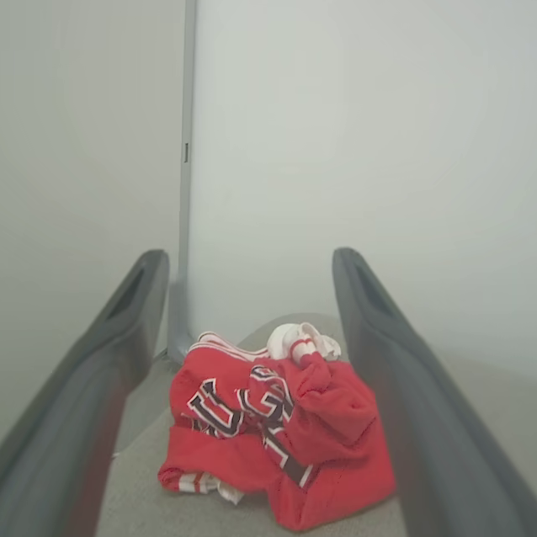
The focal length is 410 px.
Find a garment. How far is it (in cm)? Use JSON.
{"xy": [277, 433], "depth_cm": 29.5}
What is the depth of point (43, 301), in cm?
58.7
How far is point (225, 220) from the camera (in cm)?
80.8
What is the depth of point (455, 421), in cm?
6.0
